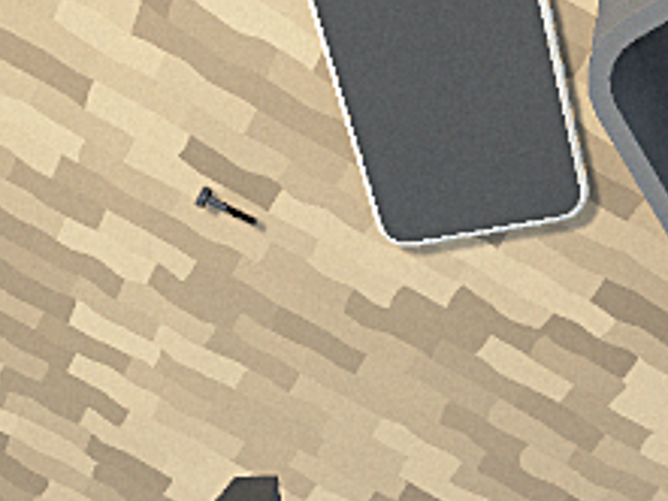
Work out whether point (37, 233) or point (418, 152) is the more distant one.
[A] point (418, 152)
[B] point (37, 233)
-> B
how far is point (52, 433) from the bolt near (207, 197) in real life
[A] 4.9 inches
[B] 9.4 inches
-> A
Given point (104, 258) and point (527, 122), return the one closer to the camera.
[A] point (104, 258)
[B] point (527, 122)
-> B
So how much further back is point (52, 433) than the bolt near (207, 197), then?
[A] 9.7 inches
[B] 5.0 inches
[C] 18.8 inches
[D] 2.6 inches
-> D
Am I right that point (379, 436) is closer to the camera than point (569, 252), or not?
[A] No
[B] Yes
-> A
